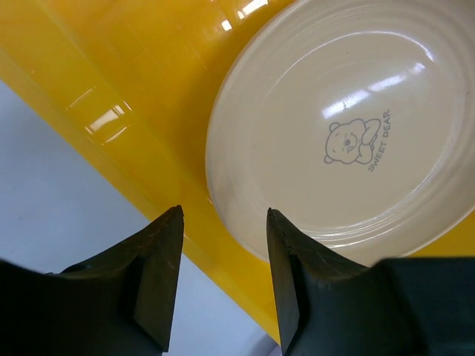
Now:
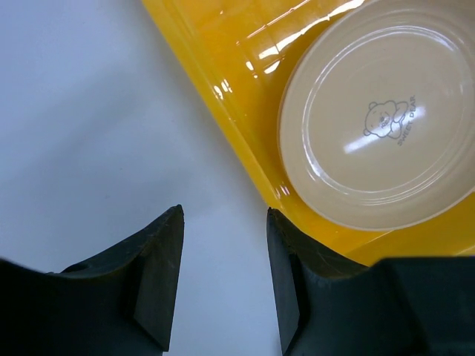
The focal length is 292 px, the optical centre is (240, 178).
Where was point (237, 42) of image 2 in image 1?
[144, 50]
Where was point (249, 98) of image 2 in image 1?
[173, 122]
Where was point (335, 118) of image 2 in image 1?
[286, 146]
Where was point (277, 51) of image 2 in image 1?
[199, 56]
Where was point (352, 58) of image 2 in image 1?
[302, 68]
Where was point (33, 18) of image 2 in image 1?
out of view
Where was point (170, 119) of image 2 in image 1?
[74, 155]
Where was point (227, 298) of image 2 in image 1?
[186, 332]
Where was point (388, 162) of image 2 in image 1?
[357, 192]
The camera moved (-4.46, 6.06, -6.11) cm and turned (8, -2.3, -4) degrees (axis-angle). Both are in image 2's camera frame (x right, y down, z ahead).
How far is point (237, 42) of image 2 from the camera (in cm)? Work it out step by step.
Match in image 1: (144, 50)
Lens distortion: small
Corrected for the turn = (144, 50) rotated by (-8, 2.3, 4) degrees = (168, 92)
Shift in x = 168 − 237 = -69 px
Pixels from centre = 168 − 240 = -72 px
Depth = (focal length × move right − pixels from centre × move ahead) / shift = (292 × (-4.46) − (-72) × (-6.11)) / (-69) = (-1302.32 − 439.92) / (-69) = -1742.24 / (-69) = 25.2 cm
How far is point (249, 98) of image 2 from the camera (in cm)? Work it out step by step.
Match in image 1: (173, 122)
Lens distortion: small
Corrected for the turn = (173, 122) rotated by (-8, 2.3, 4) degrees = (189, 160)
Shift in y = 160 − 98 = 62 px
Pixels from centre = 160 − 178 = -18 px
Depth = (focal length × move down − pixels from centre × move ahead) / shift = (292 × 6.06 − (-18) × (-6.11)) / 62 = (1769.52 − 109.98) / 62 = 1659.54 / 62 = 26.8 cm
